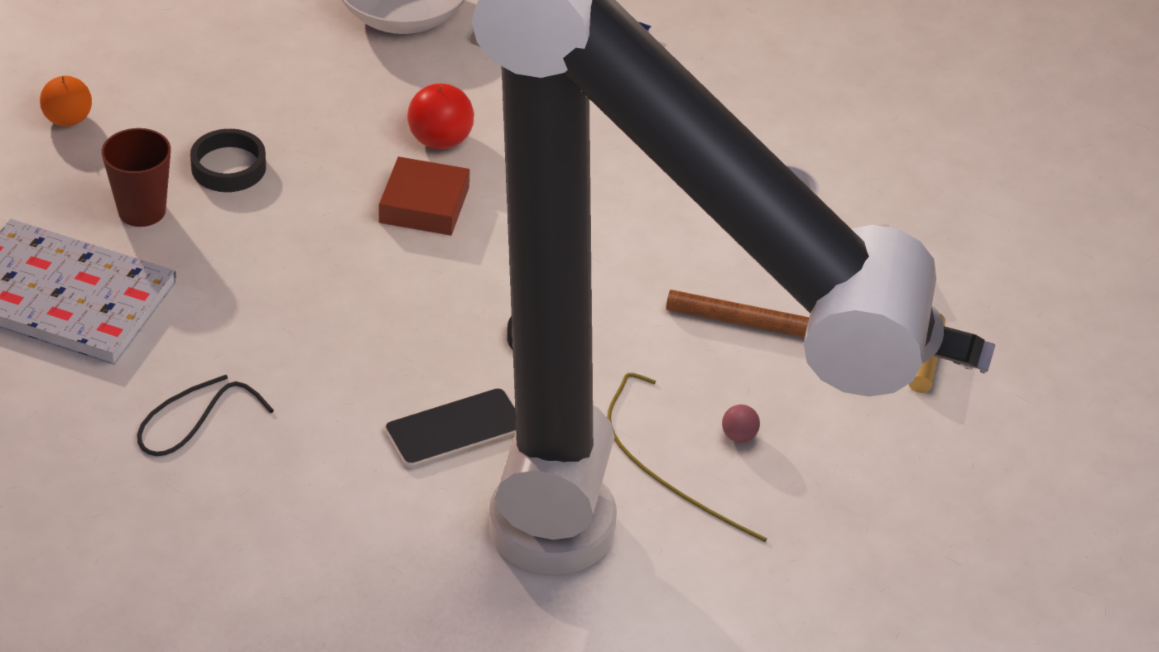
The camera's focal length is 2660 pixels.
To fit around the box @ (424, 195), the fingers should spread 0.10 m.
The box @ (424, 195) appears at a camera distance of 3.21 m.
